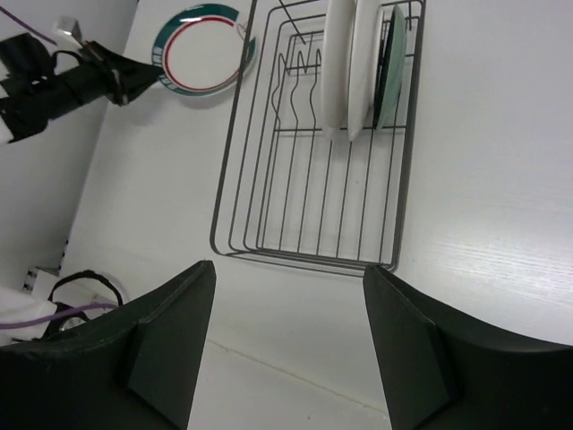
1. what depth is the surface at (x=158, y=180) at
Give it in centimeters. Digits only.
68.7
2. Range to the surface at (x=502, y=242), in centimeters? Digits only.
42.9
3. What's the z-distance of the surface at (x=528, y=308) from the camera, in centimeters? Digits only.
40.7
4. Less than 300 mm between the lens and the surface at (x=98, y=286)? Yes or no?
No
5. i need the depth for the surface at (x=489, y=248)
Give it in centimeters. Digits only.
43.4
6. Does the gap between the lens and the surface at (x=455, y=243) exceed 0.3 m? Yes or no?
Yes
